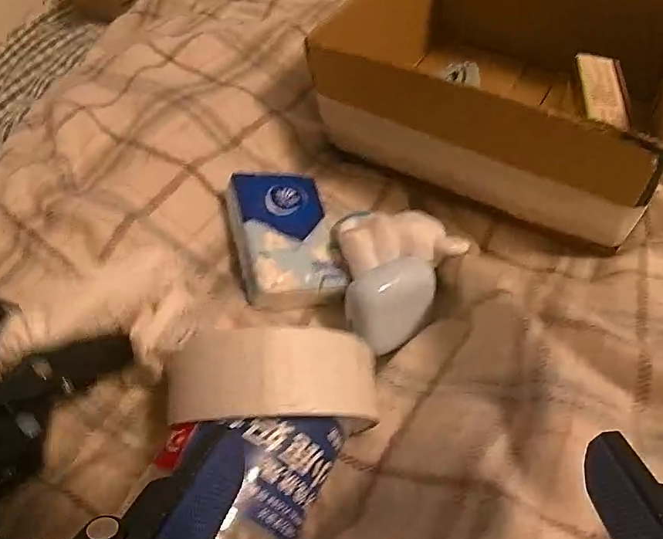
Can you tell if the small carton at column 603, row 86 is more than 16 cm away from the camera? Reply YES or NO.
YES
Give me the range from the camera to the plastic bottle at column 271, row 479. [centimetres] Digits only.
15.0
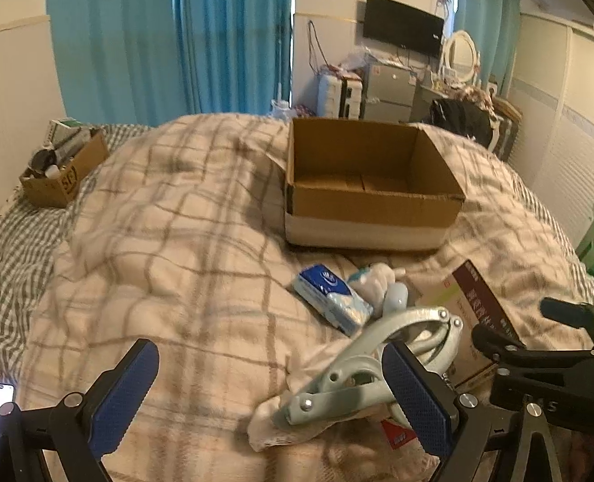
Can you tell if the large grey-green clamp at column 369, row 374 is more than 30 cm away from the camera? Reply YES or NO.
NO
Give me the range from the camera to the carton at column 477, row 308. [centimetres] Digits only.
17.0
